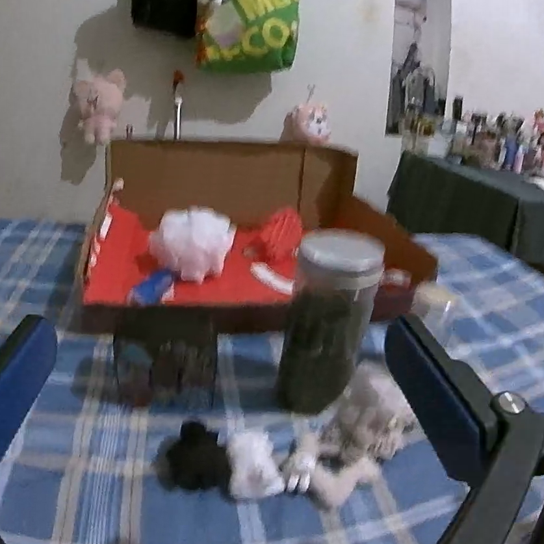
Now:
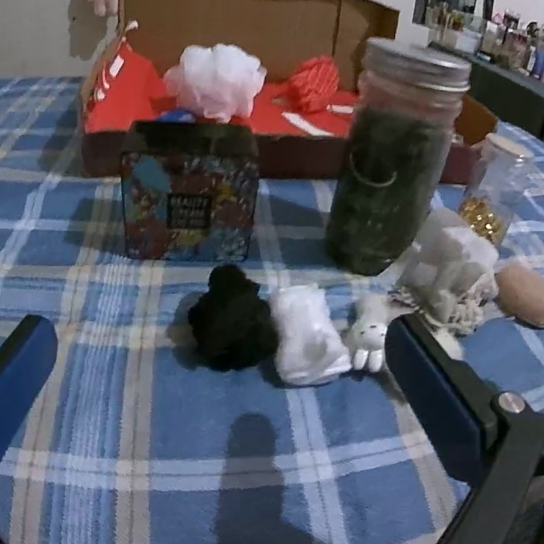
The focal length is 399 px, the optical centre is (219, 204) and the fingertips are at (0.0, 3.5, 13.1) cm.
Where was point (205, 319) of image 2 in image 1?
[178, 458]
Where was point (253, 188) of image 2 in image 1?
[212, 361]
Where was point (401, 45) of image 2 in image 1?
[330, 248]
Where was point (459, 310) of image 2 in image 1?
[379, 441]
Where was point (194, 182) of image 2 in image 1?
[168, 360]
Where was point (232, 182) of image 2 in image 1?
[196, 360]
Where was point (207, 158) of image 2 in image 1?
[176, 344]
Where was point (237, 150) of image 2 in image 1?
[198, 340]
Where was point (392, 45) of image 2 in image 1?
[321, 246]
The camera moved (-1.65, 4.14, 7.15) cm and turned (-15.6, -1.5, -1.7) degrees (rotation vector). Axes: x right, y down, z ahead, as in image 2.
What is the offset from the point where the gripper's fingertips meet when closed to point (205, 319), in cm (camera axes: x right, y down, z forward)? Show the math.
In image 1: (178, 458)
Lens distortion: too large to triangulate
Depth ≈ 15.9 cm
Right of the camera = (x - centre x) × depth / focal length = (205 - 219) × 15.9 / 399 = -0.6 cm
Down from the camera = (y - centre y) × depth / focal length = (319 - 204) × 15.9 / 399 = 4.6 cm
From the fingertips = (right, down, depth) - fingertips = (-0.6, 4.6, 15.9) - (0.0, 3.5, 13.1) = (-0.6, 1.1, 2.8) cm
Between the fingers? no
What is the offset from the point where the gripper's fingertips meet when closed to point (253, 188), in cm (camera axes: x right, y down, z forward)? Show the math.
In image 1: (212, 361)
Lens distortion: too large to triangulate
Depth ≈ 19.8 cm
Right of the camera = (x - centre x) × depth / focal length = (253 - 219) × 19.8 / 399 = 1.7 cm
Down from the camera = (y - centre y) × depth / focal length = (188 - 204) × 19.8 / 399 = -0.8 cm
From the fingertips = (right, down, depth) - fingertips = (1.7, -0.8, 19.8) - (0.0, 3.5, 13.1) = (1.7, -4.3, 6.7) cm
Between the fingers? no
